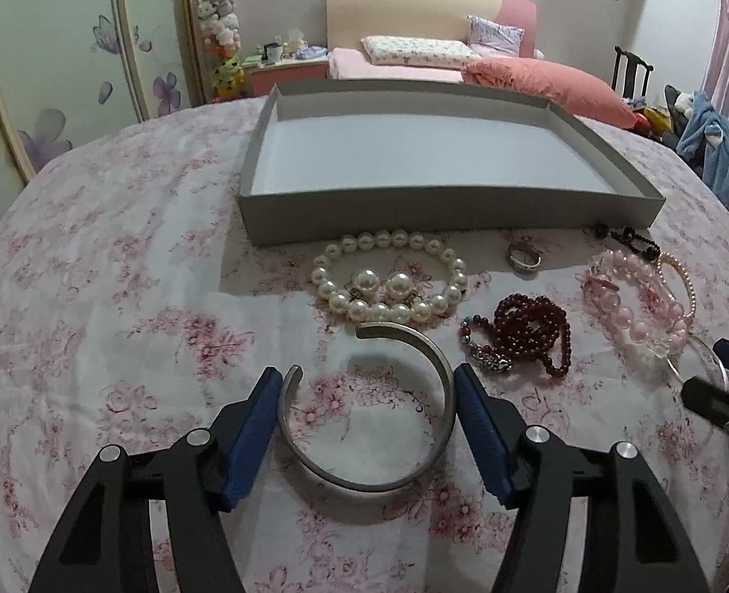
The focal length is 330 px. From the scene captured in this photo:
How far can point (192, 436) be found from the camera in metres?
0.071

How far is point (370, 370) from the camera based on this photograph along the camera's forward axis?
5.19 inches

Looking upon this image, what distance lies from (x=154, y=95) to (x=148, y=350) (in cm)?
165.8

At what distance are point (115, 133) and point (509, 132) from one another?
0.503 meters

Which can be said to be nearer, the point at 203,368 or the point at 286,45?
the point at 203,368

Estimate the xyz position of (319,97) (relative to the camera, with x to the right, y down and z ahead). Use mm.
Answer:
(-45, -196, 278)

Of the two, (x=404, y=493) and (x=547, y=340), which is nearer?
(x=404, y=493)

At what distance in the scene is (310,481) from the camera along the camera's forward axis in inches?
4.08

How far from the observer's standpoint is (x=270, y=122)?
24.1cm

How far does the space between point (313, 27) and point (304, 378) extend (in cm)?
222.7

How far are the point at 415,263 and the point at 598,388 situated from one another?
4.53 inches

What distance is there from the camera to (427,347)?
0.127 meters

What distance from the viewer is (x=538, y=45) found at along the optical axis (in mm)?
1650

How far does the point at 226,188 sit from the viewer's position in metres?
0.209

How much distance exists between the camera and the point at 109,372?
122mm

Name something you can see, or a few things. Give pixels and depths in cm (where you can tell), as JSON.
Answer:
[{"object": "flat silver cuff bangle", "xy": [440, 366]}, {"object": "empty grey tray", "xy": [447, 210], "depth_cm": 16.8}, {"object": "silver ring", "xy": [523, 257]}, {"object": "white pearl bracelet", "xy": [387, 275]}, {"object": "pink floral cloth", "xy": [105, 316], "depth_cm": 14.1}, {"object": "dark red bead strand", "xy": [530, 329]}]

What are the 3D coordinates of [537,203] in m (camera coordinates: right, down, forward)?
(0.103, -0.055, 0.169)

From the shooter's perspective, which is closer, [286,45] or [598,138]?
[598,138]
